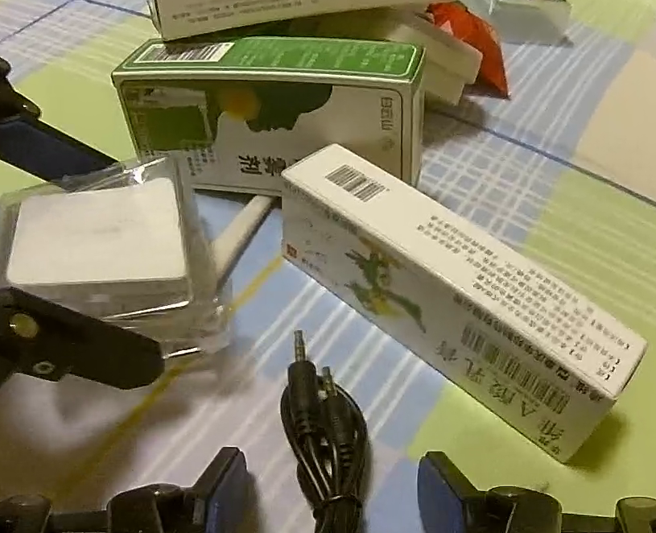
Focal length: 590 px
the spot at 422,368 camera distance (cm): 18.8
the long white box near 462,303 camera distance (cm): 16.5
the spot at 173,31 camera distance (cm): 20.9
